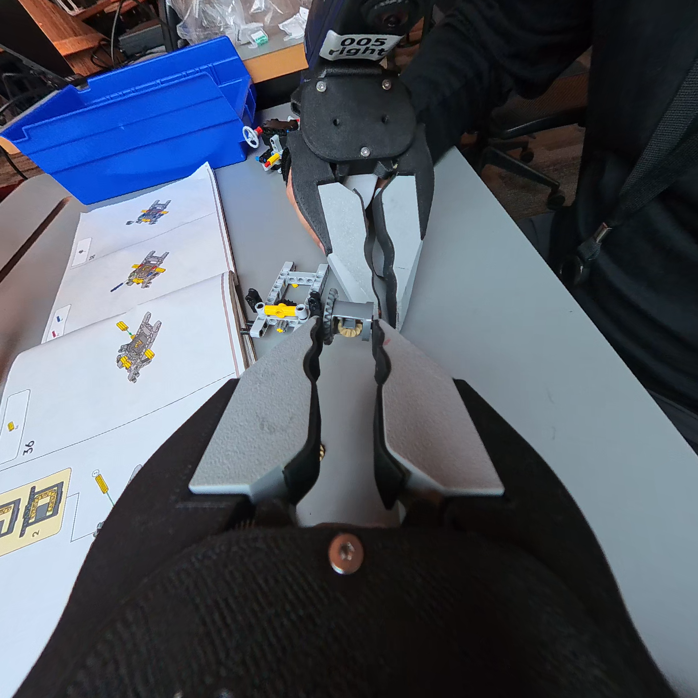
### How do the point at (524, 266) and the point at (268, 127) compare, which is closer to the camera?
The point at (524, 266) is nearer the lens.

### How much distance lies between the point at (547, 40) and the point at (638, 199), point to point? Roughly is fine.
I'd say 8 inches.

### Estimate how far from the lens the point at (611, 422) is. Roughly is fine.
6 inches, roughly.

### Is it the point at (547, 40) or the point at (638, 199) that's closer to the camera?
the point at (638, 199)

### Depth estimate for the point at (281, 355), please. Roughly is fine.
Maybe 4 inches.

### how far between the point at (524, 266) and the point at (281, 355)
Roughly is fine.
It's about 8 inches.

### Estimate depth: the point at (103, 468). Roughly is fine.
Its depth is about 8 inches.

### How far off is the point at (268, 127) from the point at (103, 468)? Roughly is fine.
I'd say 15 inches.

